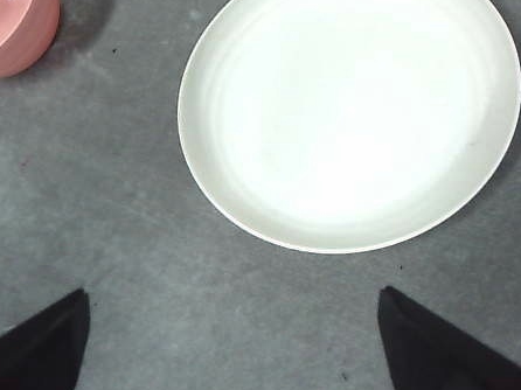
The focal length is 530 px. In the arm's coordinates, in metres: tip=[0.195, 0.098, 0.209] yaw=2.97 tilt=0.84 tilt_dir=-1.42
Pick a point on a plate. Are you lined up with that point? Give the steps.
Plate: pixel (352, 99)
Going straight down, the gripper lands at: (349, 368)
Gap right in the picture ≈ 0.016 m
Gap up in the picture ≈ 0.161 m
Picture right, in the arm's axes = (cos(yaw), sin(yaw)) = (cos(2.97), sin(2.97)) = (-0.985, 0.171)
Picture up, in the arm's axes = (-sin(yaw), cos(yaw)) = (-0.171, -0.985)
Move = gap right · picture right + gap up · picture up = 0.016 · (-0.985, 0.171) + 0.161 · (-0.171, -0.985) = (-0.043, -0.156) m
Goal = tip + move = (0.195, 0.098) + (-0.043, -0.156) = (0.152, -0.058) m
Distance to move = √((-0.043)² + (-0.156)²) = 0.162 m
Lined up (within 0.02 m)? 0.162 ≥ 0.02, so no
